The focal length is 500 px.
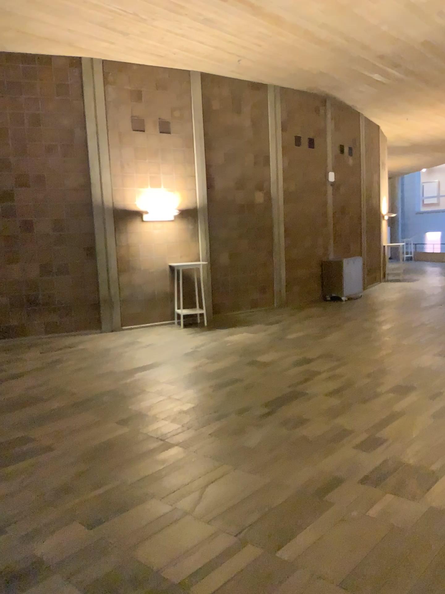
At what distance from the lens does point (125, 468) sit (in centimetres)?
345

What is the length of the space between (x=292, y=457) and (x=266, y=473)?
30 cm

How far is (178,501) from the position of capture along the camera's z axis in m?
2.98

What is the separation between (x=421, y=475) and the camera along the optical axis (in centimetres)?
315

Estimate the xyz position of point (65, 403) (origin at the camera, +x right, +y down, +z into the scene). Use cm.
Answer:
(-155, 112, 490)

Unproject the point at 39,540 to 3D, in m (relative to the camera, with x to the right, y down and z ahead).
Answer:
(-0.97, 1.33, 2.64)

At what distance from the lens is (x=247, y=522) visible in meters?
2.72

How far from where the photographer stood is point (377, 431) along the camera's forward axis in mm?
3871

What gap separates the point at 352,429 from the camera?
3.94 meters

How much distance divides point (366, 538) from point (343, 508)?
0.29m

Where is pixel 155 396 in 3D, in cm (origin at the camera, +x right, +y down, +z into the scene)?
(-67, 107, 497)

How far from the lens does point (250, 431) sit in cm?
398

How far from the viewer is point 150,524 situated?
2.75 metres

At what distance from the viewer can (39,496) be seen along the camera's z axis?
3107mm
